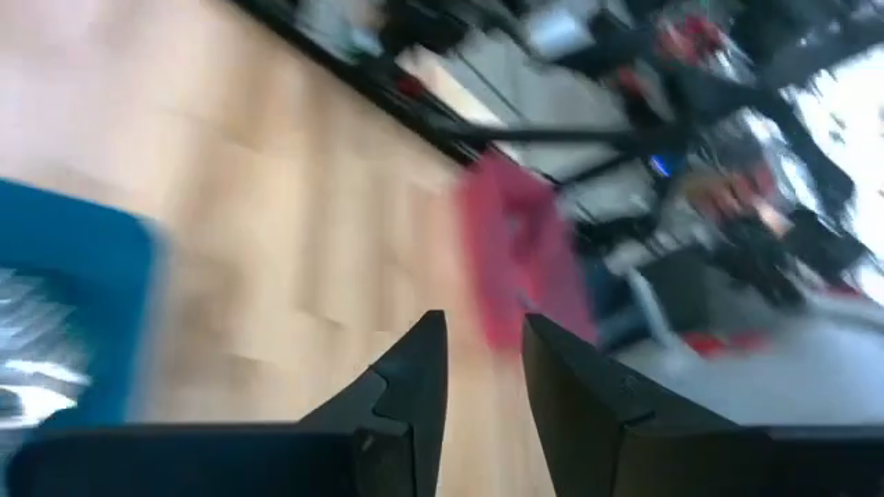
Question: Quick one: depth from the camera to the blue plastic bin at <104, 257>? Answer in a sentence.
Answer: Measured from the camera, the blue plastic bin at <104, 257> is 232mm away.

